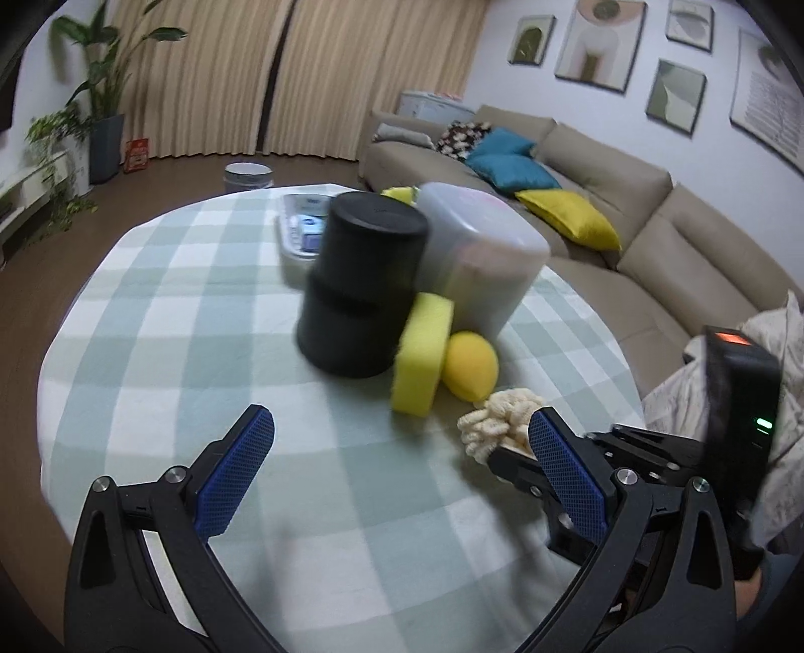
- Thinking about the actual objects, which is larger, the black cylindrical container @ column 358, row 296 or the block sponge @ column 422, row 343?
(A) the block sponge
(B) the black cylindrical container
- (B)
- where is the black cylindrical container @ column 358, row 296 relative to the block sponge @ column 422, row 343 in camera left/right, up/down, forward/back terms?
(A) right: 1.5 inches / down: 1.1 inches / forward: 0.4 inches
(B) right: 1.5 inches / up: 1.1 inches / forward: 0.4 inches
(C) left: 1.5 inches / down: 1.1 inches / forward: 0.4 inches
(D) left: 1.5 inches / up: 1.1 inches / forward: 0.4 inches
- (D)
